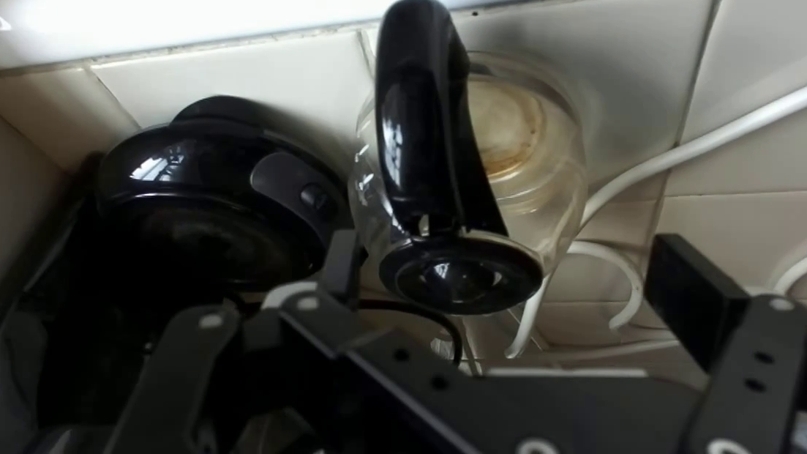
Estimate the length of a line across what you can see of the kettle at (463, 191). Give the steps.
Physical size ≈ 12.2 cm
Edges: (435, 309), (497, 54)
Apparent size = √((497 - 435)² + (309 - 54)²) = 262 px
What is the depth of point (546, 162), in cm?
28.8
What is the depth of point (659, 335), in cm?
50.5
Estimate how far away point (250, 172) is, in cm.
29.2
